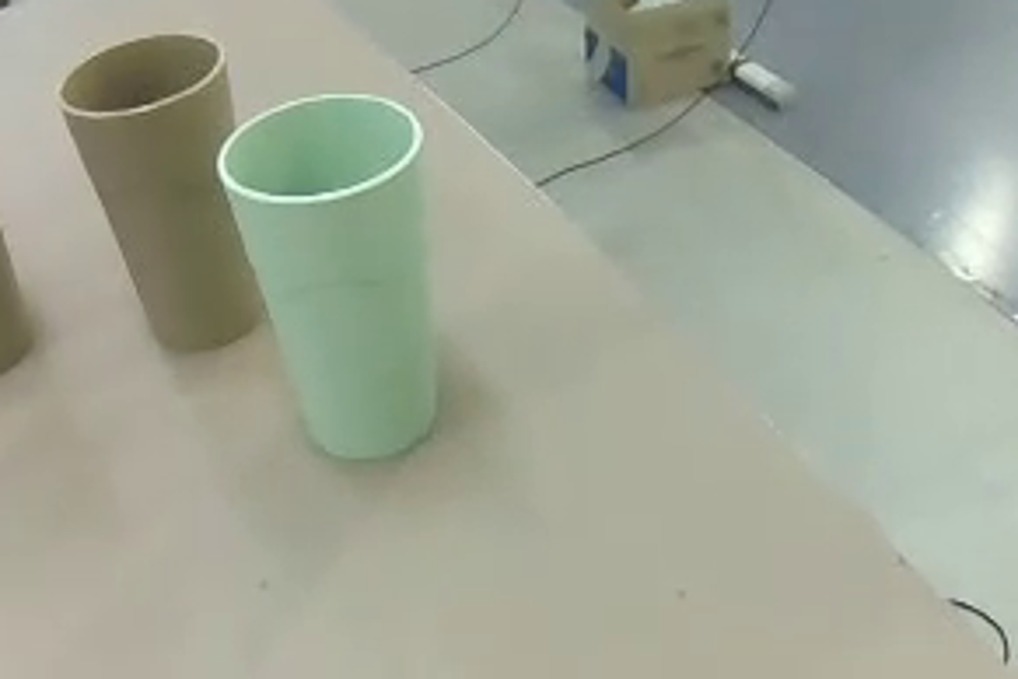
Query: Which direction, right or left, is a sideways-moving arm going if it passes over the brown cup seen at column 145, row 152 before the mint-green tumbler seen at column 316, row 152?
Result: right
Query: Which side of the mint-green tumbler needs a block so the brown cup can't slide sideways into it, left or right, from the camera's view?
Result: left
